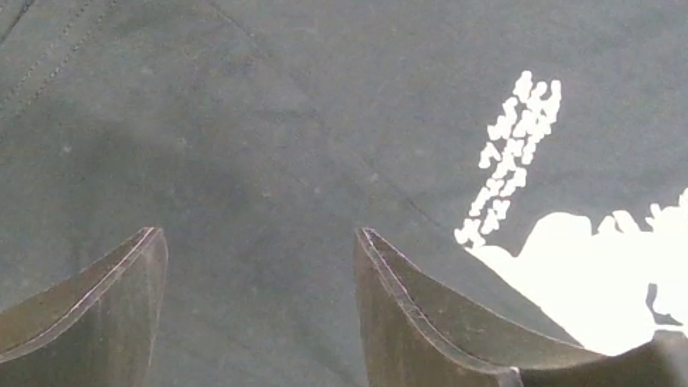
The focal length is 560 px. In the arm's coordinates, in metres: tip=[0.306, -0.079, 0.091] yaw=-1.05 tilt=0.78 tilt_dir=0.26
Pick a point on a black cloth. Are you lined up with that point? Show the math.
Black cloth: pixel (250, 40)
Going straight down, the gripper lands at: (218, 197)
Error right in the picture ≈ 0.014 m
Error up in the picture ≈ 0.061 m
Picture right, in the arm's axes = (cos(yaw), sin(yaw)) = (cos(-1.05), sin(-1.05)) = (0.498, -0.867)
Picture up, in the arm's axes = (-sin(yaw), cos(yaw)) = (0.867, 0.498)
Move = error right × picture right + error up × picture up = 0.014 × (0.498, -0.867) + 0.061 × (0.867, 0.498) = (0.060, 0.018) m
Target = tip + move = (0.306, -0.079) + (0.060, 0.018) = (0.366, -0.061) m
Distance to move = √(0.060² + 0.018²) = 0.063 m
Lined up (within 0.02 m)? 0.063 ≥ 0.02, so no
